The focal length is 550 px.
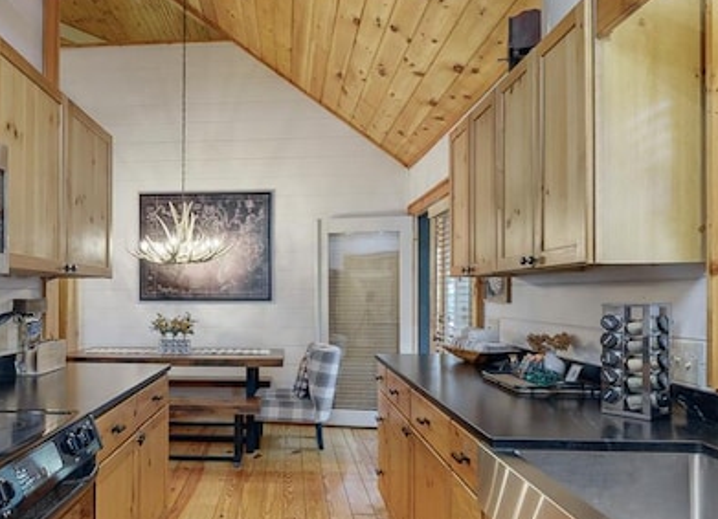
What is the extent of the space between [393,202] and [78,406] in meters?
3.81

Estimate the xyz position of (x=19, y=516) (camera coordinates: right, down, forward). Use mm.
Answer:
(-796, 605, 1271)

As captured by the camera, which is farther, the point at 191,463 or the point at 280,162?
the point at 280,162

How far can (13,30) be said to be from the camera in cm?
270

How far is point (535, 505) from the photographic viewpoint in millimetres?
1131

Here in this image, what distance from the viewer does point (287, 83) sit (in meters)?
5.36

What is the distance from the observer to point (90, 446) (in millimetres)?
1673

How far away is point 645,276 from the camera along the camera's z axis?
1.92 m

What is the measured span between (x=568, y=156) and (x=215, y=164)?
164 inches

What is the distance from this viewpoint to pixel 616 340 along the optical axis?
1.72 m

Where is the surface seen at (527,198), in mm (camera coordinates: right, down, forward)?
(645, -227, 2088)

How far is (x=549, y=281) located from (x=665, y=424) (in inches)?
48.1

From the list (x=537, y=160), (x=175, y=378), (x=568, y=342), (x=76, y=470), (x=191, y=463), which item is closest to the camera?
(x=76, y=470)

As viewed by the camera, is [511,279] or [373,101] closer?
[511,279]

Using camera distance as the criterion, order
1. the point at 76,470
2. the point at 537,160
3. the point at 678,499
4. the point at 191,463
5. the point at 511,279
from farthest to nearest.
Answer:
1. the point at 191,463
2. the point at 511,279
3. the point at 537,160
4. the point at 76,470
5. the point at 678,499

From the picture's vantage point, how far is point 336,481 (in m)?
3.70

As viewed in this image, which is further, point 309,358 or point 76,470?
point 309,358

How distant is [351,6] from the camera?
3233mm

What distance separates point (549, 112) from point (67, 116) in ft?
7.13

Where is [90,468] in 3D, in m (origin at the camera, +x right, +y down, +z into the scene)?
(-0.85, 0.66, 1.72)

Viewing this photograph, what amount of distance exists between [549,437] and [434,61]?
7.92 ft

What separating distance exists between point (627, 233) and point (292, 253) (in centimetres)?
394

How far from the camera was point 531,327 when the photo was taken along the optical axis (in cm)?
292
